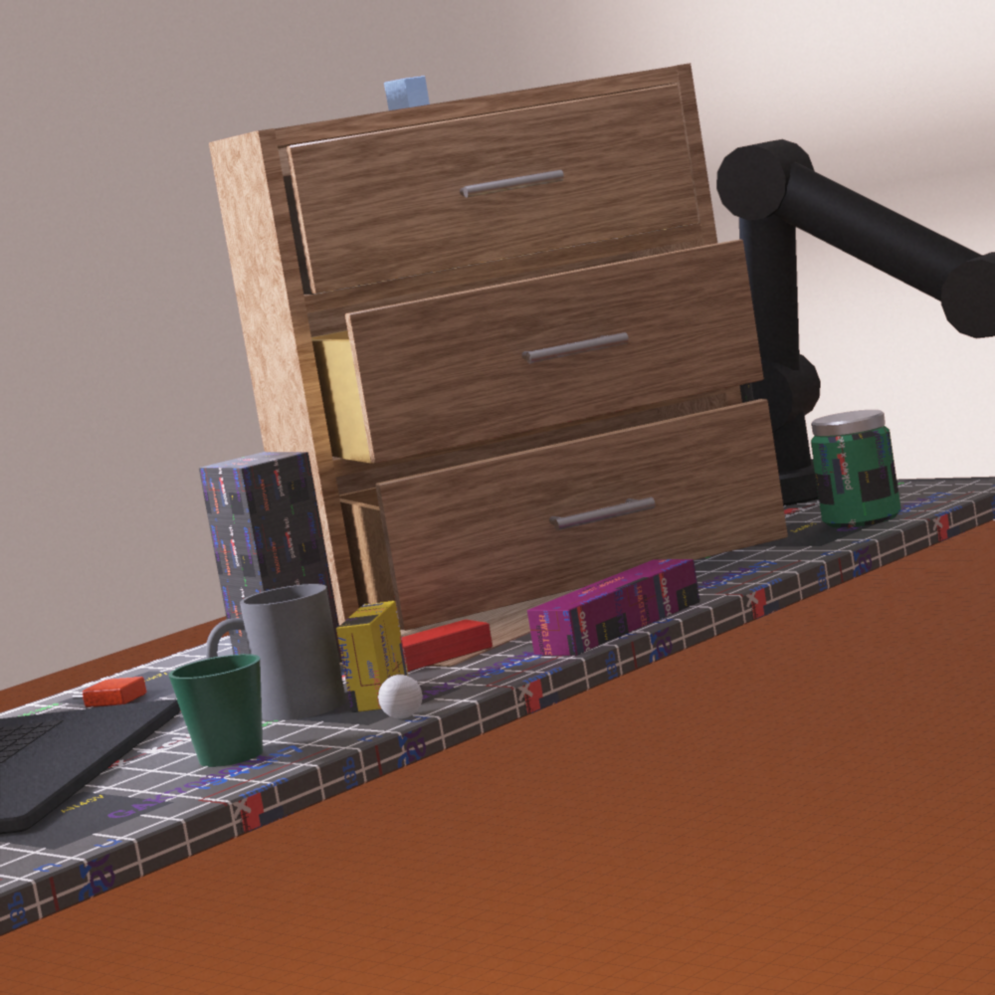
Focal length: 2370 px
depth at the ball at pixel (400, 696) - 1.91 m
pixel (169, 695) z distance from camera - 2.17 m
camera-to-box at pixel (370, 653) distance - 1.96 m
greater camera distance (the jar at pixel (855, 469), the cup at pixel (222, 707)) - the jar
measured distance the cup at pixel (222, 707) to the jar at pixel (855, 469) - 0.83 m
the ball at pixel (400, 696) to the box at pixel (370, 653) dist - 0.07 m
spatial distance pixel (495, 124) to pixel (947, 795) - 2.60 m
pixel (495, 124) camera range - 2.28 m
